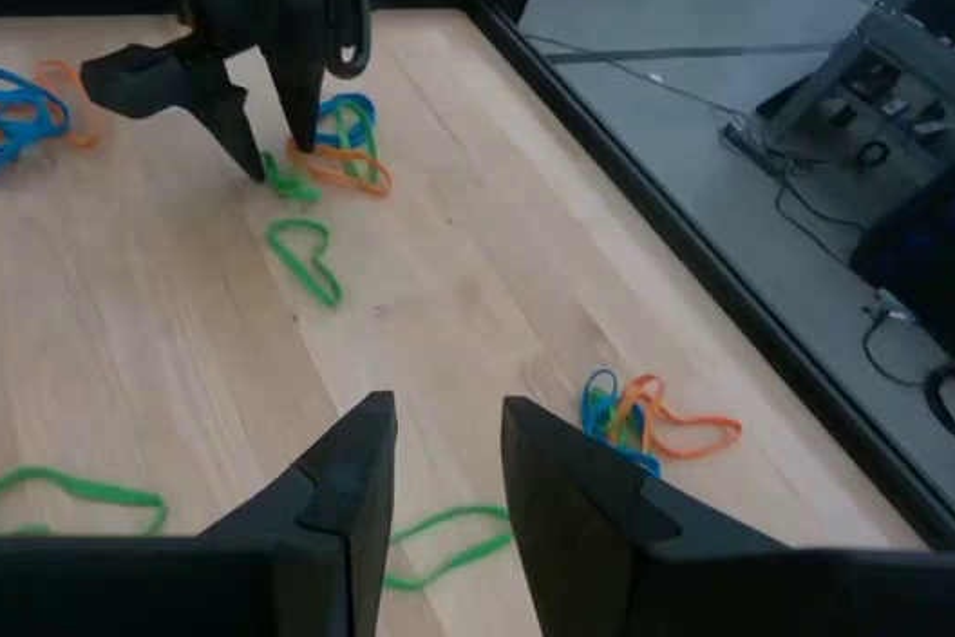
> In the left-right direction, how far is the black frame rail from the fingers? Reply in plain English.
Probably 31.2 cm to the right.
> How much distance separates the camera from the black frame rail? Reply in plain English.
Roughly 34.8 cm from the viewpoint.
